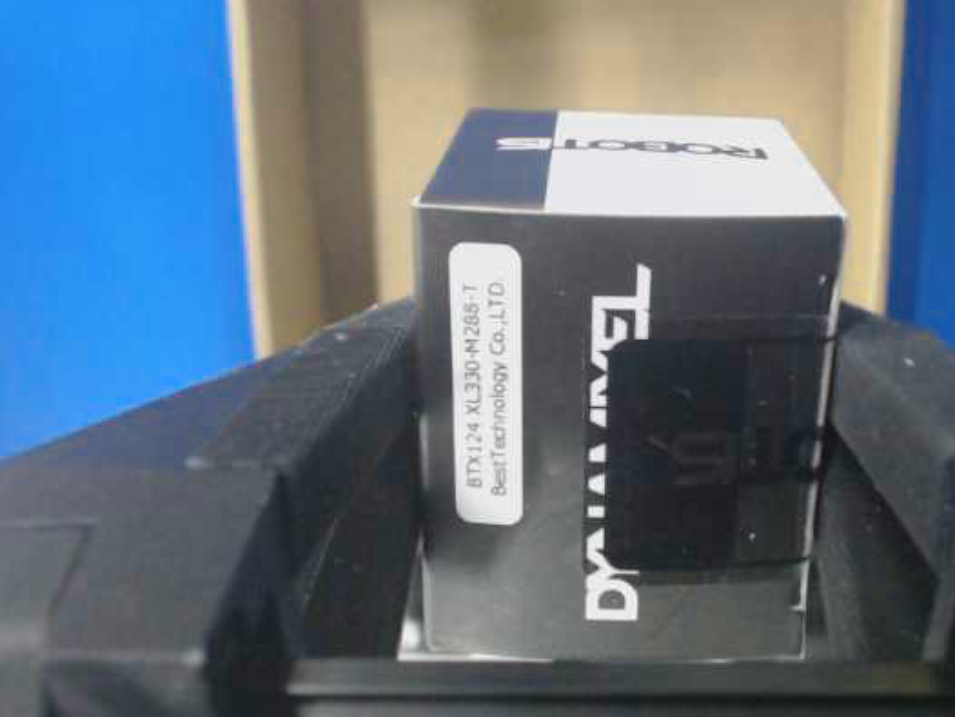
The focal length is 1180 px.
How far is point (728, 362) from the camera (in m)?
0.126
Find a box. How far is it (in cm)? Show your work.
Pixel: (627, 276)
Endpoints: (422, 382), (823, 390)
Span in the image = √((823 - 422)² + (390 - 382)²) = 401 px
Real span ≈ 4.3 cm
Distance = focal length · real span / span in the image = 1180 · 4.3 / 401 = 12.7 cm
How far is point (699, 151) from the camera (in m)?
0.141
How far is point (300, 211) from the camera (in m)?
0.447
